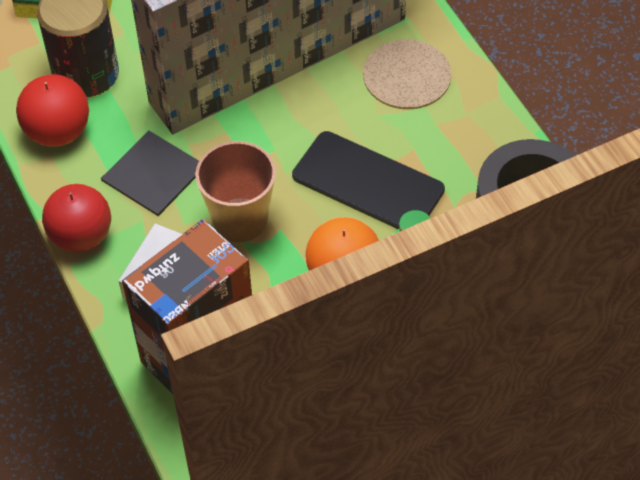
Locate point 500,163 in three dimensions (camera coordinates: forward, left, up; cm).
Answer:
(155.5, -18.4, 7.8)

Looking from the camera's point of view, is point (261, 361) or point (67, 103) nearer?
point (261, 361)

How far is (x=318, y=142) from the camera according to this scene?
162.4 centimetres

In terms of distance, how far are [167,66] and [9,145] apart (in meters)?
0.212

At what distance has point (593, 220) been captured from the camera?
3.366 ft

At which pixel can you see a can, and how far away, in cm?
[80,43], 159.5 cm

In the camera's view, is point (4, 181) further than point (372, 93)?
Yes

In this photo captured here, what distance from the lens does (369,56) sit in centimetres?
169.5

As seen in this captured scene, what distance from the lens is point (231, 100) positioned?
1656mm

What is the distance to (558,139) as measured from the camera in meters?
2.693

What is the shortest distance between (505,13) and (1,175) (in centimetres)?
97.8

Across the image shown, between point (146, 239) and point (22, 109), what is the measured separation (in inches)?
8.03

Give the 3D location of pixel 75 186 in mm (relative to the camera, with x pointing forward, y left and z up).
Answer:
(1532, 246, 54)

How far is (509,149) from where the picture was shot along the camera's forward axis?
61.61 inches

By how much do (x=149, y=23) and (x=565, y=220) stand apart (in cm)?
63.7

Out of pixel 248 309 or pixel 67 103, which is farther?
pixel 67 103

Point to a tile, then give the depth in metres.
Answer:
(152, 173), 1.608 metres

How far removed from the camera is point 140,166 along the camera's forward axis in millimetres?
1613

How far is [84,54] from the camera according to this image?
5.282ft
